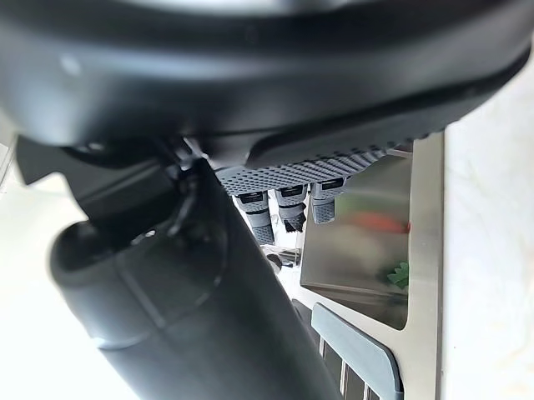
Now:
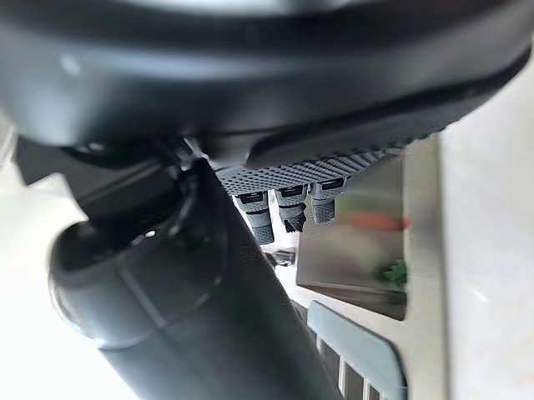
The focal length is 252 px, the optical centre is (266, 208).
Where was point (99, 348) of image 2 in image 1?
on the gripper
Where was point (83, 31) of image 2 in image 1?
on the gripper
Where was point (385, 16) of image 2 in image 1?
on the gripper
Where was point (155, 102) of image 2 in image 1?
on the gripper
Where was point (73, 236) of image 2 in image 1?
on the gripper
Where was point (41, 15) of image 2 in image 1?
on the gripper
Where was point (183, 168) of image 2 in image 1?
on the gripper
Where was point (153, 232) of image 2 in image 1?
on the gripper
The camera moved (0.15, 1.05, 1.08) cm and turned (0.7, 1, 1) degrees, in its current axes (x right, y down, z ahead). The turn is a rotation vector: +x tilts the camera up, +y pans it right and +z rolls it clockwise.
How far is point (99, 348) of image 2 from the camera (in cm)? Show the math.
Match in image 1: it moves with the camera, so can't triangulate
Estimated depth ≈ 6.0 cm
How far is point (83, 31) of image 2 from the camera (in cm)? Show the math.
Match in image 1: it moves with the camera, so can't triangulate
Estimated depth ≈ 3.9 cm
